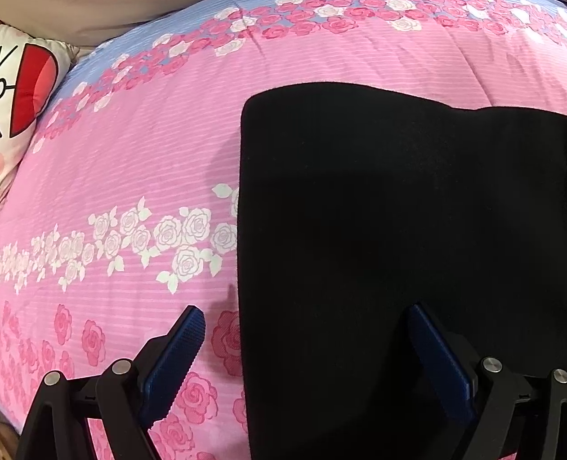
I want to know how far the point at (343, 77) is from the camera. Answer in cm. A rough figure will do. Looks like 20 cm.
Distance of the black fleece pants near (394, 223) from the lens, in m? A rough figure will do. The depth is 0.12 m.
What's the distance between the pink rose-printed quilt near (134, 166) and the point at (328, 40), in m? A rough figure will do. That's roughly 0.22 m.
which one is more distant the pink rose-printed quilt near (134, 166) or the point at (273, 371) The pink rose-printed quilt near (134, 166) is further away.
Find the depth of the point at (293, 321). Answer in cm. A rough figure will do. I'd estimate 12 cm.
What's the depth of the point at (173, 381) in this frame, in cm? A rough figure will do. Maybe 8 cm.
